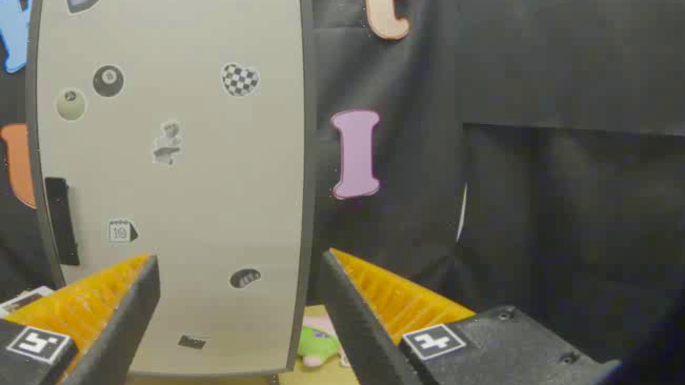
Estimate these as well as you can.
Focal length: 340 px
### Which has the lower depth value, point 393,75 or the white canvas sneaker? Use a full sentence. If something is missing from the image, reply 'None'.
None

### Is point 431,230 more distant from the camera than 50 cm?
yes

### Find a dark vertical handle. Give the pixel, then the depth in centimeters. If something is missing from the image, reply 'None'.
59,222, 33.5 cm

